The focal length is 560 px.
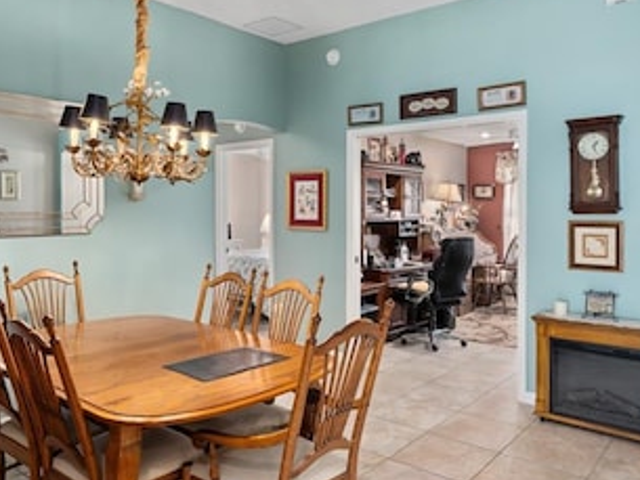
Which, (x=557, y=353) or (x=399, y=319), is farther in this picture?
(x=399, y=319)

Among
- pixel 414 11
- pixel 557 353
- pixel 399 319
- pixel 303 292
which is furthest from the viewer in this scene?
pixel 399 319

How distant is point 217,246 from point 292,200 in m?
0.96

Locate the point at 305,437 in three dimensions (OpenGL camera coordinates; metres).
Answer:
(-0.06, -0.85, -2.49)

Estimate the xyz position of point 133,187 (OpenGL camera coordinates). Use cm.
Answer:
(-137, 39, -414)

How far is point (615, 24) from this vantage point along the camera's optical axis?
3584 millimetres

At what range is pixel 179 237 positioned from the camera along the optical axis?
454cm

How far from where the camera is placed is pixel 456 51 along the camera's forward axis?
431 cm

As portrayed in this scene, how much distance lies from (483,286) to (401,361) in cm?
322

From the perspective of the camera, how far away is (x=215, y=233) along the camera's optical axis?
4.86m

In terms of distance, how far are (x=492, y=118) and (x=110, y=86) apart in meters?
2.81

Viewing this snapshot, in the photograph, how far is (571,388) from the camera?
144 inches

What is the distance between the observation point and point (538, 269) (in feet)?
13.1

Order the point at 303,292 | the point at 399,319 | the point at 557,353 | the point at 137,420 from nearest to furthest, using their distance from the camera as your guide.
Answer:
the point at 137,420
the point at 303,292
the point at 557,353
the point at 399,319

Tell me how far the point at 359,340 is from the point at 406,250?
16.7 feet

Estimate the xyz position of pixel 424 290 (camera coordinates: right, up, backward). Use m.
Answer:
(1.09, -0.51, -5.83)

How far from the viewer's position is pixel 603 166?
3.67 meters

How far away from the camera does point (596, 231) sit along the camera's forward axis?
3.73 meters

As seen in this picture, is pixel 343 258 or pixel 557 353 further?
pixel 343 258

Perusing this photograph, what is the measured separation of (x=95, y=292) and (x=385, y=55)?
298cm

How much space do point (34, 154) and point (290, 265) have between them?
8.33 ft

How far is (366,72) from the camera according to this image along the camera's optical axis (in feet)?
15.9
